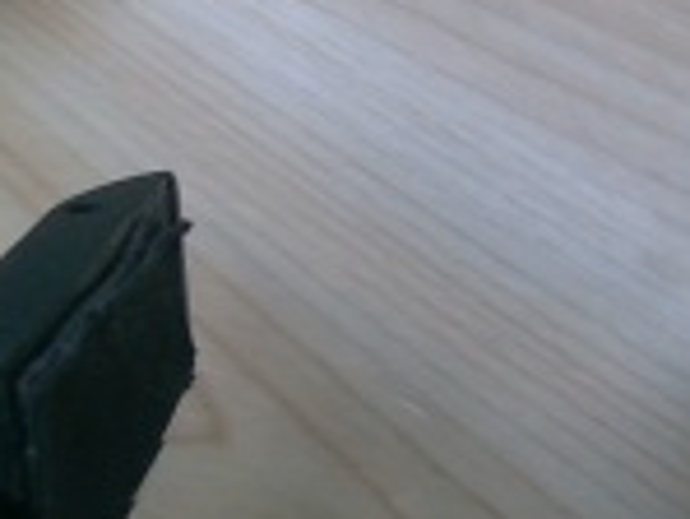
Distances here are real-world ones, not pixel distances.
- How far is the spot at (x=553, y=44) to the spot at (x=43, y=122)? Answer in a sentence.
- The straight-line distance between the spot at (x=553, y=44) and the spot at (x=43, y=122) is 71 mm.
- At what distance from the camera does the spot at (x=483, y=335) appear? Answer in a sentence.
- The spot at (x=483, y=335) appears at a camera distance of 124 mm.
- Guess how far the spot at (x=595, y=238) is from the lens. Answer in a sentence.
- From where the picture was taken, the spot at (x=595, y=238) is about 128 mm away.
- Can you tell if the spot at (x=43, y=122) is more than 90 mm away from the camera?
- yes
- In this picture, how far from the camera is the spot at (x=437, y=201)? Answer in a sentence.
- From where the picture was taken, the spot at (x=437, y=201) is about 131 mm away.
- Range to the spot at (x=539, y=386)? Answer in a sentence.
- Relative to the camera, the spot at (x=539, y=386) sits at a depth of 121 mm.
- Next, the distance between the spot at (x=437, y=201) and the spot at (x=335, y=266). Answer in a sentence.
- In the real scene, the spot at (x=437, y=201) and the spot at (x=335, y=266) are separated by 16 mm, point to point.
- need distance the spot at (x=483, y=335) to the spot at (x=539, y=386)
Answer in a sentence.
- Between the spot at (x=483, y=335) and the spot at (x=539, y=386), the distance is 9 mm.
